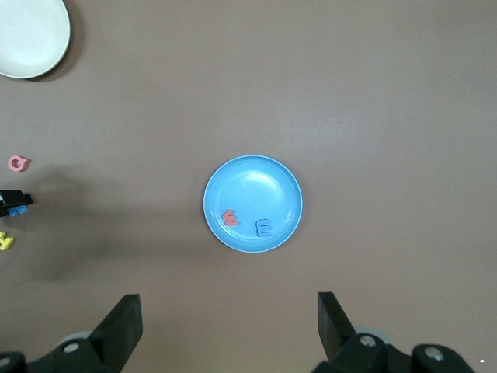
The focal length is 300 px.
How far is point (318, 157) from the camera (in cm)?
61.5
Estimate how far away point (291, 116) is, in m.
0.609
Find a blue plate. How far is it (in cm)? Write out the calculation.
Pixel: (252, 197)
Opposite edges: (203, 203), (302, 203)
Apparent size = 302 − 203 = 99 px
True size ≈ 19.8 cm
Distance from the camera = focal length × true size ÷ apparent size = 300 × 19.8 ÷ 99 = 60.0 cm
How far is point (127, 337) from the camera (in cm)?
13.2
